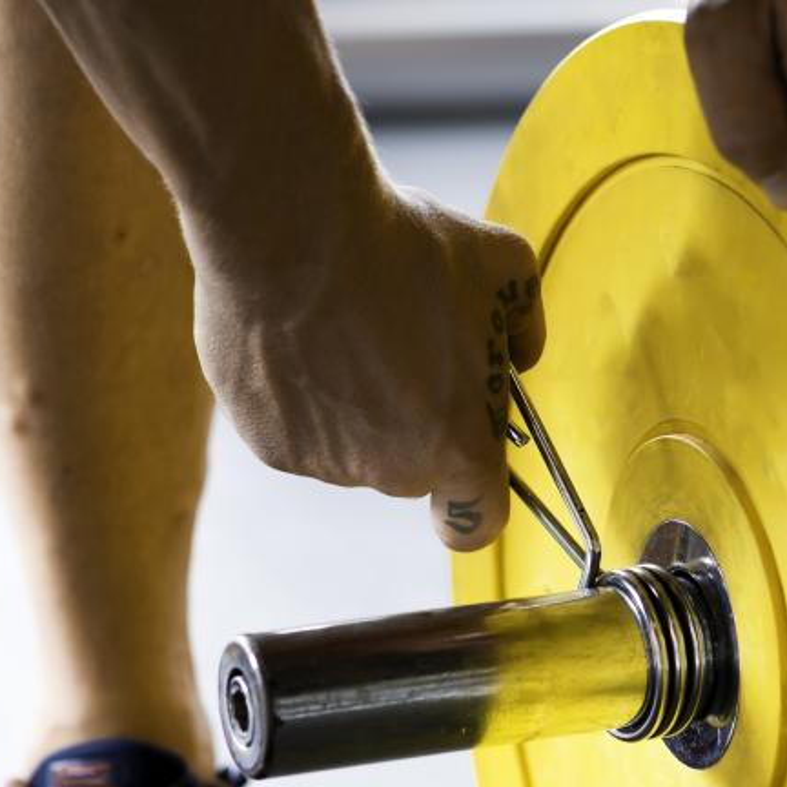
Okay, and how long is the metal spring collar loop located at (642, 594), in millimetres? About 144 millimetres
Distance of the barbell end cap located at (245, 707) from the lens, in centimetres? About 109.2 centimetres
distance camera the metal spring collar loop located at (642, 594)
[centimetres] About 114.2 centimetres
